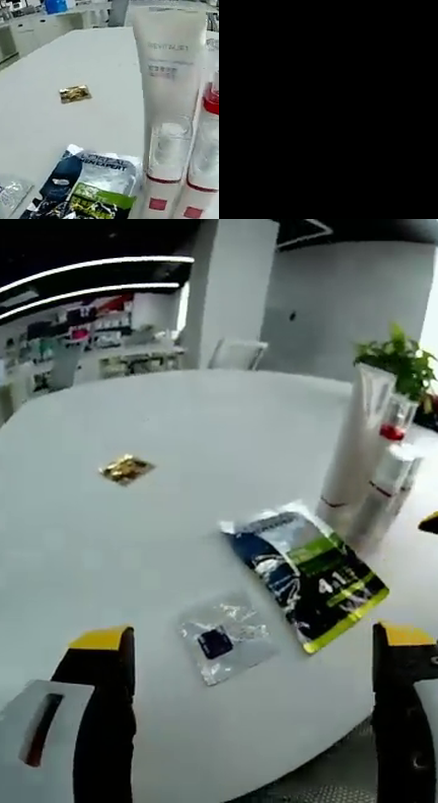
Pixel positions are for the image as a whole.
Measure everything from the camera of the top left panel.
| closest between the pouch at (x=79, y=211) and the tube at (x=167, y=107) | tube |
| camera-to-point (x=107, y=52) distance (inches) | 28 |
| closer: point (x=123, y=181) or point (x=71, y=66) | point (x=123, y=181) |
